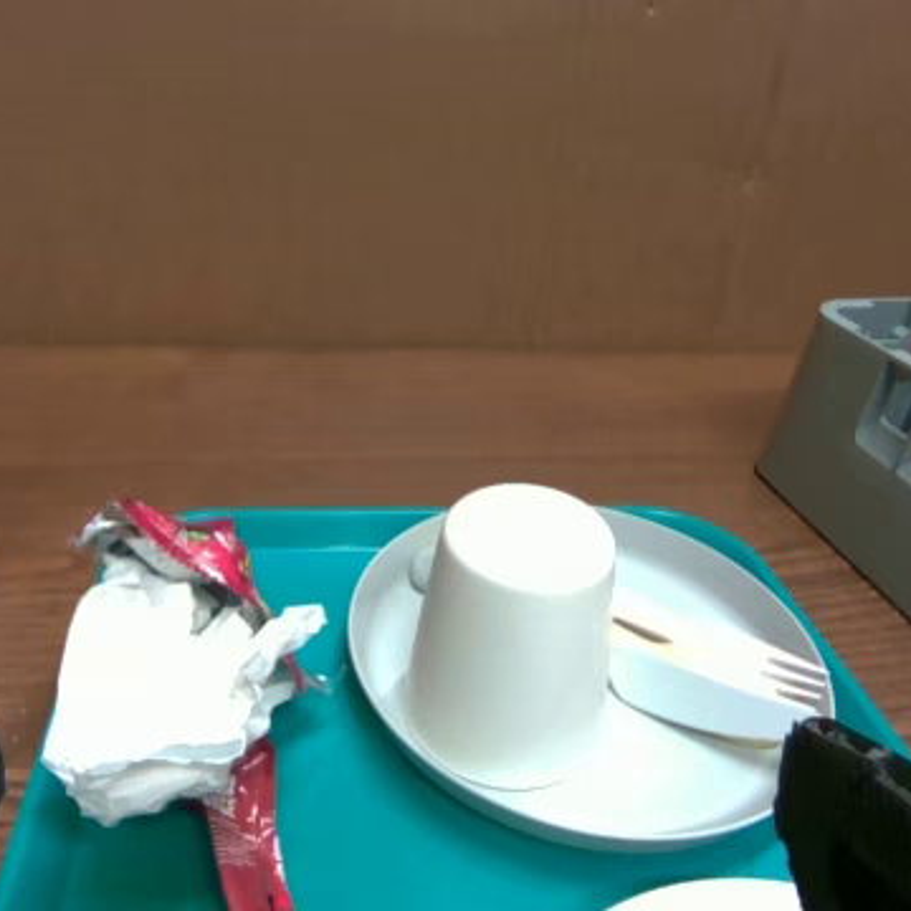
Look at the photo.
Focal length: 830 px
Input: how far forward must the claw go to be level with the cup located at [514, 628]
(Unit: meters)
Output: 0.133 metres
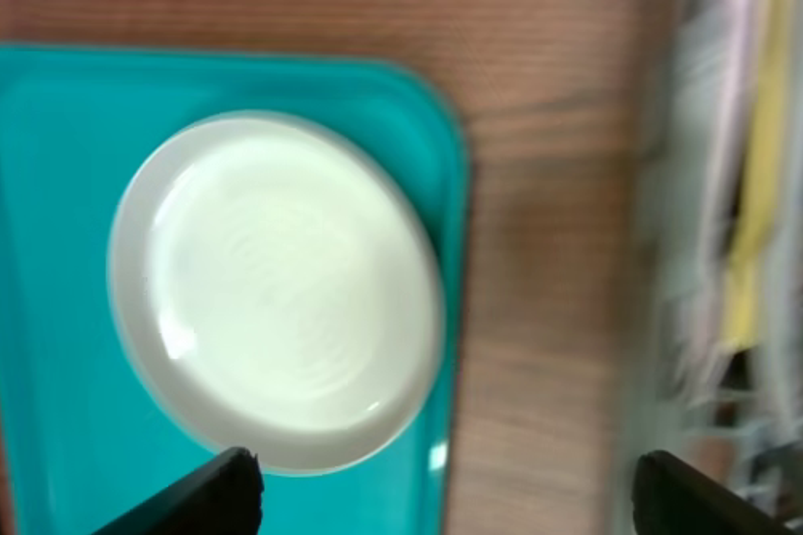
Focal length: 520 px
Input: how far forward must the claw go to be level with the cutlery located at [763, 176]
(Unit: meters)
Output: 0.114 metres
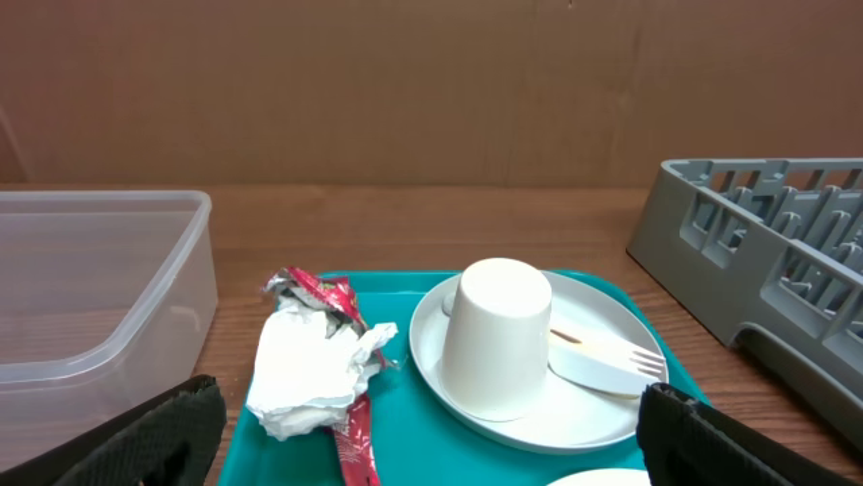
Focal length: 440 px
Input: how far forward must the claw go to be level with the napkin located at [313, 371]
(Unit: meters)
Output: 0.117 metres
